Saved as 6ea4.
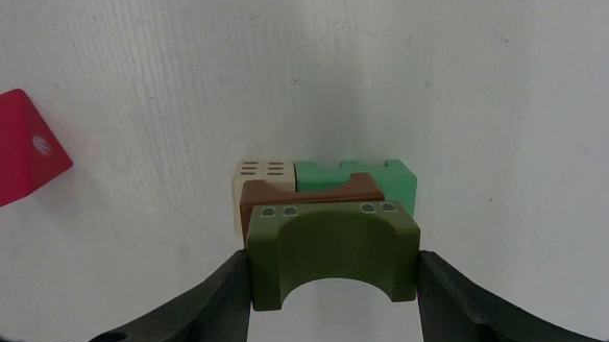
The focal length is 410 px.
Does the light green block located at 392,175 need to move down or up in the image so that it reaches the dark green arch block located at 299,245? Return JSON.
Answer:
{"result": "down"}
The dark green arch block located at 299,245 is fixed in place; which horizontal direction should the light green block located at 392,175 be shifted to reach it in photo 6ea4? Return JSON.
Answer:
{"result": "left"}
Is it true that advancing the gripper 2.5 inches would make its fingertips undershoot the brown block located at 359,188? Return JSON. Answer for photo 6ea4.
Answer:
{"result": false}
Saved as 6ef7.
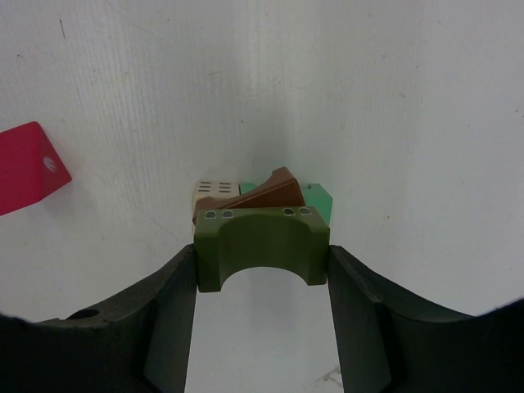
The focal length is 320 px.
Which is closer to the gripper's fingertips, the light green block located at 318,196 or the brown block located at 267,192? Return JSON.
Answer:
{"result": "brown block"}
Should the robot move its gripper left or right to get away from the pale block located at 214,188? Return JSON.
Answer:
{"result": "right"}
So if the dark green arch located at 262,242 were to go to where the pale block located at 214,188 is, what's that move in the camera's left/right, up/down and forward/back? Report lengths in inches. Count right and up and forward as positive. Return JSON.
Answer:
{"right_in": -1.2, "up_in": 1.1, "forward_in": 2.1}
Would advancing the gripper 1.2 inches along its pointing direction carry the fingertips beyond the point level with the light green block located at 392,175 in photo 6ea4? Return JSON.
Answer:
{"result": false}
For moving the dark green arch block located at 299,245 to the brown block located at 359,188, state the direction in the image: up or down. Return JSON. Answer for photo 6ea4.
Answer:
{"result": "up"}
